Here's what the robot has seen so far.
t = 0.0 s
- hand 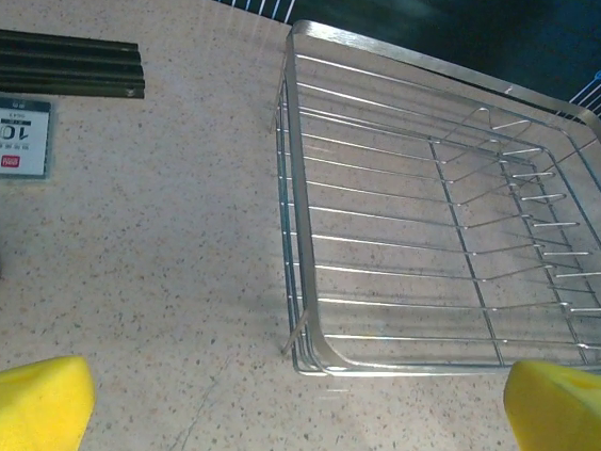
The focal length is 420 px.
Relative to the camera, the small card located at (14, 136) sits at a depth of 0.324 m.
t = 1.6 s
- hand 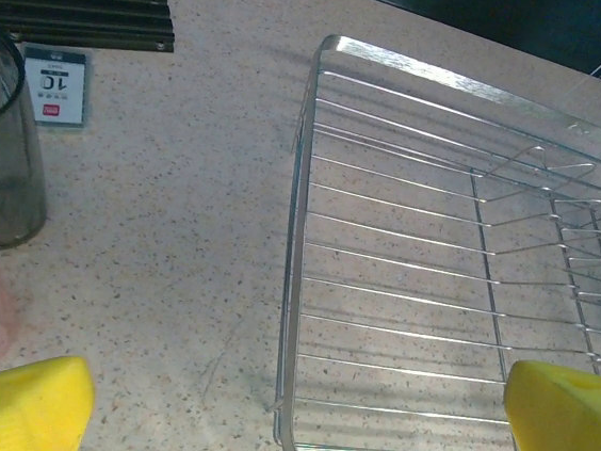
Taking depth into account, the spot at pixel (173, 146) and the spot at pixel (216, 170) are 0.044 m apart.
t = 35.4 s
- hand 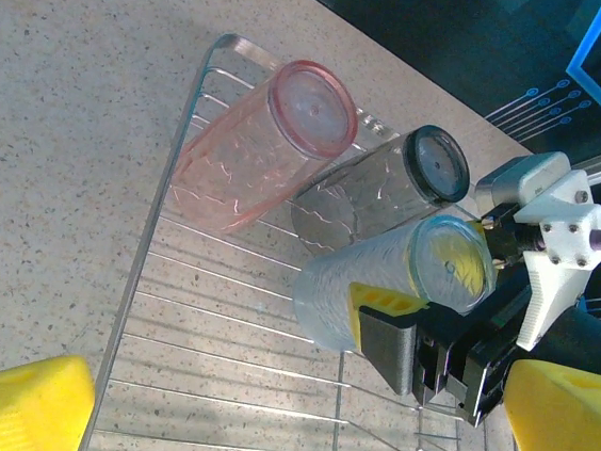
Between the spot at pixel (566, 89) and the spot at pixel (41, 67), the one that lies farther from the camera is the spot at pixel (566, 89).
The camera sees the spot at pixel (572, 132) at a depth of 0.767 m.
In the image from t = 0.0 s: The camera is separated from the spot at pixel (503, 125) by 0.641 m.
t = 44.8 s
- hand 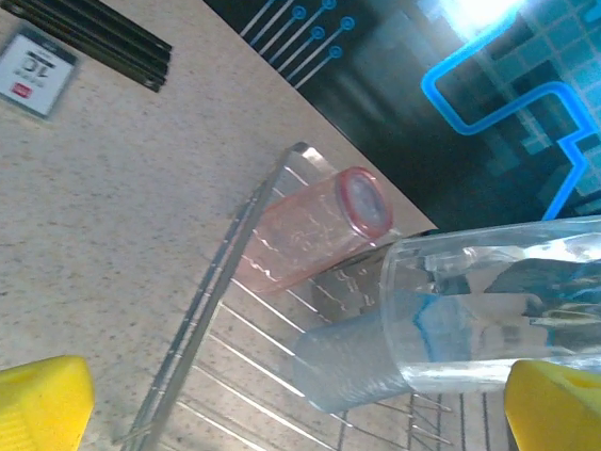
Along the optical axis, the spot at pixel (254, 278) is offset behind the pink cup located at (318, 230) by 0.068 m.
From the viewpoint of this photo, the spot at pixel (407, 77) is 0.605 m away.
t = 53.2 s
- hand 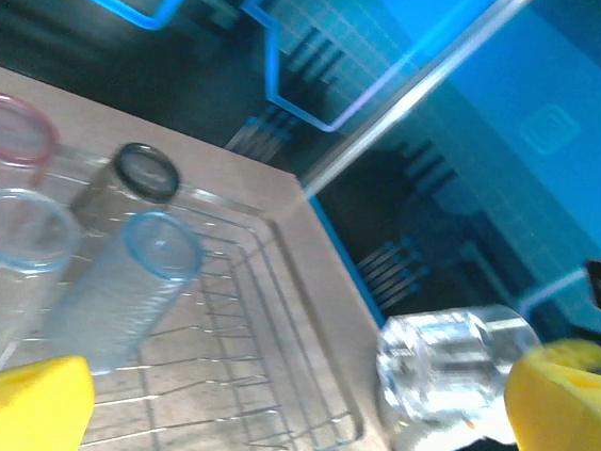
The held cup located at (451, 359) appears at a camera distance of 0.275 m.
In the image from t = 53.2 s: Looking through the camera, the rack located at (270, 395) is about 0.523 m away.
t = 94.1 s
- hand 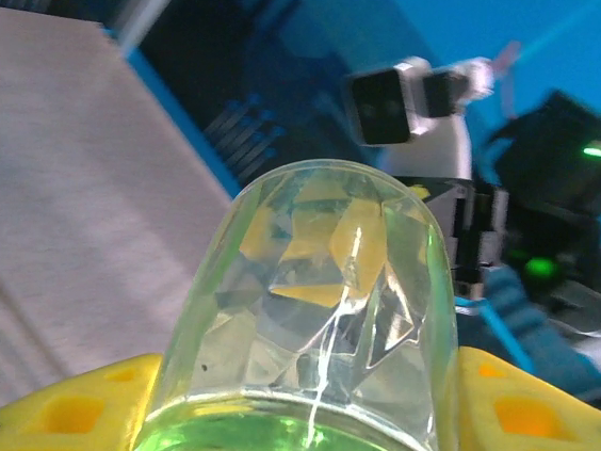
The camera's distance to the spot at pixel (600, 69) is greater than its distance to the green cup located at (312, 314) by 0.476 m.
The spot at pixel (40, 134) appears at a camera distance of 0.523 m.
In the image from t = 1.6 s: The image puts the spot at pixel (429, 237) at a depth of 0.421 m.
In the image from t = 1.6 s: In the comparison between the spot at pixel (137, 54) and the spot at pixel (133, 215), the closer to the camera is the spot at pixel (133, 215).
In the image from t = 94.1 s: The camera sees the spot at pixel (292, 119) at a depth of 0.739 m.
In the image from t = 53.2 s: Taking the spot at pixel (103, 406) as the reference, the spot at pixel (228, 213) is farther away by 0.355 m.
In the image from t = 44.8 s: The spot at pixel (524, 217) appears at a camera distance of 0.755 m.
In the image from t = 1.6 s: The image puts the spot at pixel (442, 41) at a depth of 0.595 m.
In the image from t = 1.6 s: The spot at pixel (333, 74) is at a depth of 0.482 m.
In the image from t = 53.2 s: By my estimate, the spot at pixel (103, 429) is 0.355 m from the camera.
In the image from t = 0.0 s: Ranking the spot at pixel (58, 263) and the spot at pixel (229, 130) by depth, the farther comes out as the spot at pixel (229, 130).
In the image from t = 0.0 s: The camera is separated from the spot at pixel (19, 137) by 0.325 m.
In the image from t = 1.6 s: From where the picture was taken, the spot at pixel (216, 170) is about 0.372 m away.
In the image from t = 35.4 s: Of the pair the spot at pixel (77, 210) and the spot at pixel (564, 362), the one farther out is the spot at pixel (77, 210).
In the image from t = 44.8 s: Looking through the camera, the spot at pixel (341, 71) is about 0.616 m away.
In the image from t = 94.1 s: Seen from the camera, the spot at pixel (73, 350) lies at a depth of 0.410 m.
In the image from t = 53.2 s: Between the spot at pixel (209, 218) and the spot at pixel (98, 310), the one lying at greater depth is the spot at pixel (209, 218).
